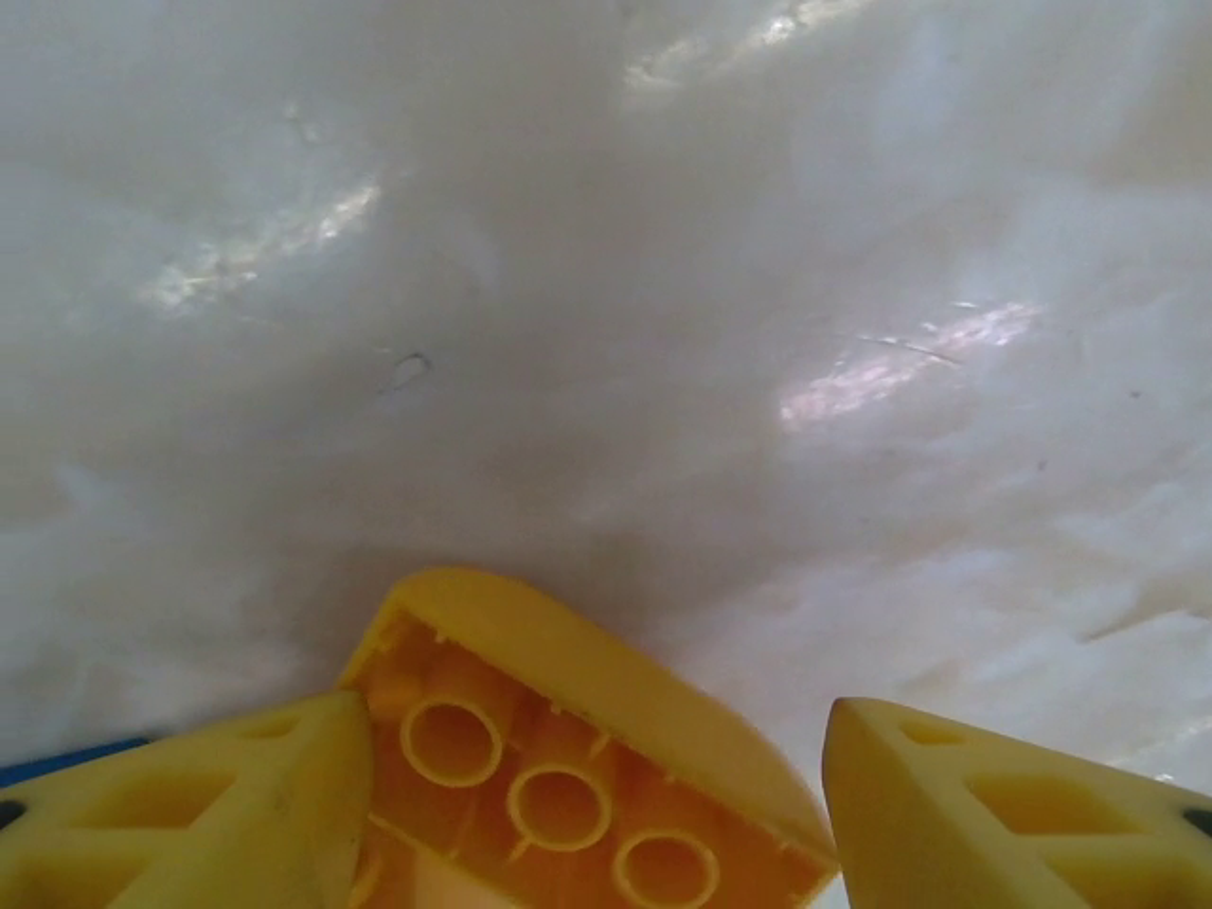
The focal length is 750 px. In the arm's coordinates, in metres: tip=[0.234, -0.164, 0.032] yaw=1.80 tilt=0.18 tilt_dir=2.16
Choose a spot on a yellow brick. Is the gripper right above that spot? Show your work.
Yellow brick: at (569, 758)
Going straight down, the gripper lands at: (599, 732)
Offset right in the image ≈ -0.004 m
Offset up in the image ≈ 0.000 m
Image right, in the arm's axes = (cos(yaw), sin(yaw)) = (cos(1.80), sin(1.80)) = (-0.227, 0.974)
Image up, in the arm's axes = (-sin(yaw), cos(yaw)) = (-0.974, -0.227)
Move = offset right * image right + offset up * image up = -0.004 * (-0.227, 0.974) + 0.000 * (-0.974, -0.227) = (0.001, -0.004) m
Goal = tip + move = (0.234, -0.164) + (0.001, -0.004) = (0.235, -0.168) m
Length of the move = sqrt(0.001^2 + (-0.004)^2) = 0.004 m
Lined up (within 0.02 m)? 0.004 < 0.02, so yes
